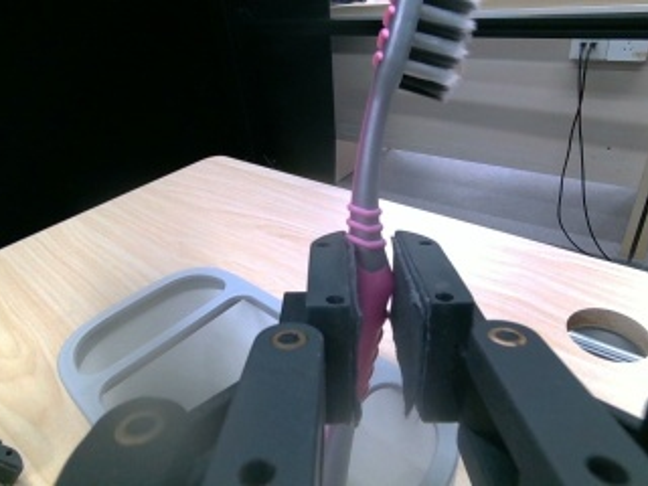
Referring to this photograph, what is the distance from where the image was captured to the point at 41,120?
910 mm

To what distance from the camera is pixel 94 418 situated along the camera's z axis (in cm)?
14.5

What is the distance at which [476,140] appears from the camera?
1497 mm

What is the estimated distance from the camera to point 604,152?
49.57 inches

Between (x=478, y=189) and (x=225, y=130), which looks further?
(x=478, y=189)

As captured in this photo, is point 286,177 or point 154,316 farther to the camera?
point 286,177

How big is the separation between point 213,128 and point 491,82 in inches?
33.95

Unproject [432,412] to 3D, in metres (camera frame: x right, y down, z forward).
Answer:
(0.020, 0.031, 0.081)

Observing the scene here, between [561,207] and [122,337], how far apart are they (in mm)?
1521

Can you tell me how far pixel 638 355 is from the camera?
28.6 cm

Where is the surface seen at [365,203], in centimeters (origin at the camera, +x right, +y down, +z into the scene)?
(0.9, -0.9, 9.8)

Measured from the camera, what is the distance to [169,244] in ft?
1.526

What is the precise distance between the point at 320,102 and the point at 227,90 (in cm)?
28.3

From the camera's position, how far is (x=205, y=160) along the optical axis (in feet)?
2.165

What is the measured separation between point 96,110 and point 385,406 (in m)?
1.064

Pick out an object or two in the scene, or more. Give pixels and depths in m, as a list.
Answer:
- holder (169, 339): 0.174 m

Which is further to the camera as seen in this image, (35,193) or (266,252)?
(35,193)

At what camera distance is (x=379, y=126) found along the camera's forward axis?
96 millimetres
